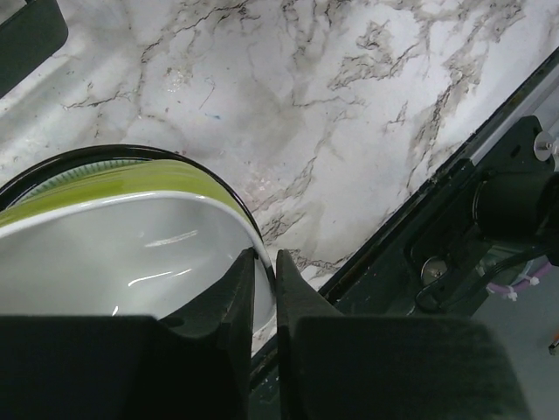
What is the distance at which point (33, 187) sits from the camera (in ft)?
0.422

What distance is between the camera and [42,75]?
0.180m

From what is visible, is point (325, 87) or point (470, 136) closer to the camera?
point (325, 87)

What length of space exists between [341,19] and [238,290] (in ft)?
0.741

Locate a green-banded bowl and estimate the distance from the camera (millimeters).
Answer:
(131,254), 152 millimeters

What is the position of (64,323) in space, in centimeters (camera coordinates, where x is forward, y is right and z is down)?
(3.3, -2.2, 1.1)

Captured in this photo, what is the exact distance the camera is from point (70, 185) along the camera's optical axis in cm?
11.4

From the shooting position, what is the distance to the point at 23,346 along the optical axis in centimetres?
3.2

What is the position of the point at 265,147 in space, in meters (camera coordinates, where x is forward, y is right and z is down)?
(0.234, -0.011, -0.046)

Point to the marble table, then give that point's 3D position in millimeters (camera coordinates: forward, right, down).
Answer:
(350, 105), at (258, 52, -82)

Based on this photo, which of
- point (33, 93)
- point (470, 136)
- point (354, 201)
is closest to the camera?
point (33, 93)

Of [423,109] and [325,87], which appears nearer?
[325,87]

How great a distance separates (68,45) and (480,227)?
333mm

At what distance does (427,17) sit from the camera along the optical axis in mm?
277

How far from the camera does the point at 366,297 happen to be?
0.283 m

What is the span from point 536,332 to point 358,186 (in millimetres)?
297

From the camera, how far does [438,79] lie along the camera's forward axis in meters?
0.289

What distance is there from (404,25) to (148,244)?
25.5 cm

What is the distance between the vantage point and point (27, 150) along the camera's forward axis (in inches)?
7.13
